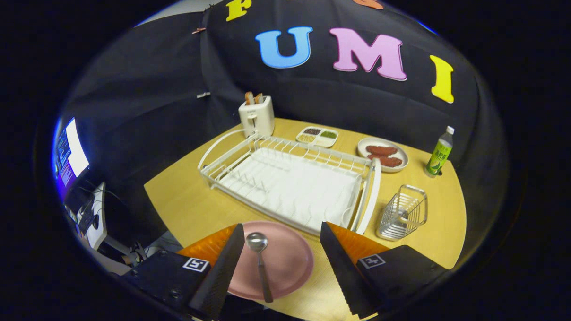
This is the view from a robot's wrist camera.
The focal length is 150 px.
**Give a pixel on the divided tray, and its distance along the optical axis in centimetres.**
(x=317, y=136), 60.6 centimetres

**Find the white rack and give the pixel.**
(x=288, y=182)

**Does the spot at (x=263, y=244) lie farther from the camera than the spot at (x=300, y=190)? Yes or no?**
no

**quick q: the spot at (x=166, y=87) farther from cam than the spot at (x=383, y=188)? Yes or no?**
yes

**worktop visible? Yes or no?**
yes

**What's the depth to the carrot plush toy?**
The camera can't see the carrot plush toy from here.

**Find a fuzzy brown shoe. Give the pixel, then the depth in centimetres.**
I don't see the fuzzy brown shoe anywhere in the frame.

